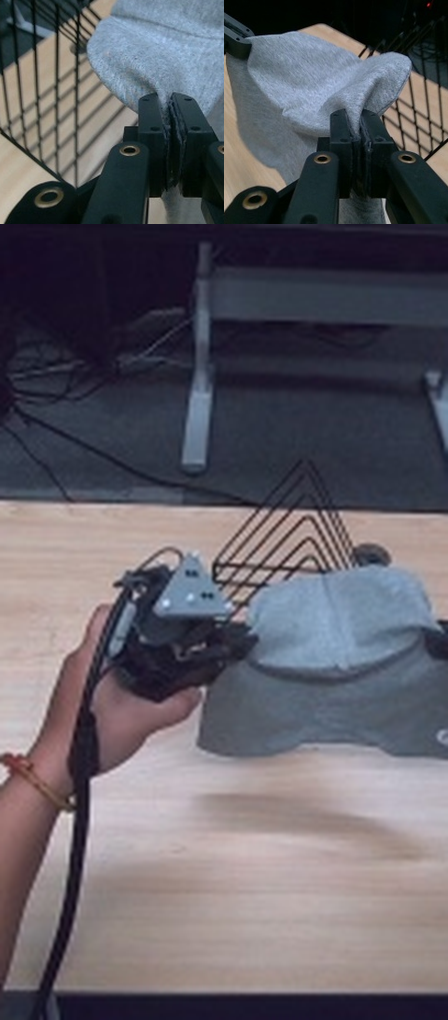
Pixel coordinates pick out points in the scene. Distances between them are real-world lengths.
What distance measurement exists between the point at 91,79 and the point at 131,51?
25.3 centimetres

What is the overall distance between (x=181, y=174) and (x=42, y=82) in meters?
0.372

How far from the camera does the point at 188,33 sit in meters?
0.167

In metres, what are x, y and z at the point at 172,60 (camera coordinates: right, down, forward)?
(0.040, -0.033, 0.152)

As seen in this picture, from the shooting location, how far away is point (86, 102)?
1.230ft

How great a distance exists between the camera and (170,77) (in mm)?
133

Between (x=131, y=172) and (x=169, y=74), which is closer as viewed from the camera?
(x=131, y=172)

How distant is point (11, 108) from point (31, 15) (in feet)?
5.458

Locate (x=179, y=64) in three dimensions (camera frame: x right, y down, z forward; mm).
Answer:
(44, -31, 152)

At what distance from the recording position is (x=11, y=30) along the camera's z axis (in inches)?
70.66

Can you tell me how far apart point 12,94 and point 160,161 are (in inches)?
14.97

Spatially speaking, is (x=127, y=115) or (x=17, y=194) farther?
(x=127, y=115)

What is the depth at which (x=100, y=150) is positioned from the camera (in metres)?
0.317

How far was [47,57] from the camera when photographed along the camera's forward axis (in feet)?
1.522

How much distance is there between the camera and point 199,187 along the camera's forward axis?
0.276 ft

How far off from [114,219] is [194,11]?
0.522 ft

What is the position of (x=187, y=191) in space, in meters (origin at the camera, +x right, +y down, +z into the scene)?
(0.028, 0.030, 0.086)

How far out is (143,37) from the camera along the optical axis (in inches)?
6.68

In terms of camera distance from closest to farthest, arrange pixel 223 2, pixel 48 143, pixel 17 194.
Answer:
pixel 223 2, pixel 17 194, pixel 48 143

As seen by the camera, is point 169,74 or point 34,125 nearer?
point 169,74

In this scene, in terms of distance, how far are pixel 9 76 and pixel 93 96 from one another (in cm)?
16.7

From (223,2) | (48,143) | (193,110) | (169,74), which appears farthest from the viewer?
(48,143)

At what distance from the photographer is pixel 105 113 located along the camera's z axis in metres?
0.353
